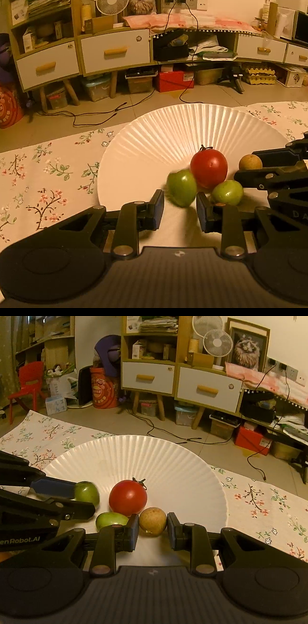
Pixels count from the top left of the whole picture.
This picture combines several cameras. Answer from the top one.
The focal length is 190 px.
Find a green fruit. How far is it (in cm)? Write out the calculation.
Location: (182, 191)
Opposite edges: (176, 171), (186, 208)
Size in the image = √((186 − 176)² + (208 − 171)²) = 38 px
True size ≈ 3.7 cm
Distance = focal length × true size / size in the image = 190 × 3.7 / 38 = 18.5 cm
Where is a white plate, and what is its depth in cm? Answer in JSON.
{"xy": [159, 136], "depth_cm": 22.3}
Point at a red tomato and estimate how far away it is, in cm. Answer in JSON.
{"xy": [208, 168], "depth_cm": 18.1}
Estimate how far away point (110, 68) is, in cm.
89.5
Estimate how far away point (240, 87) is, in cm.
112.5
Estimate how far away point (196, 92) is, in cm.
110.7
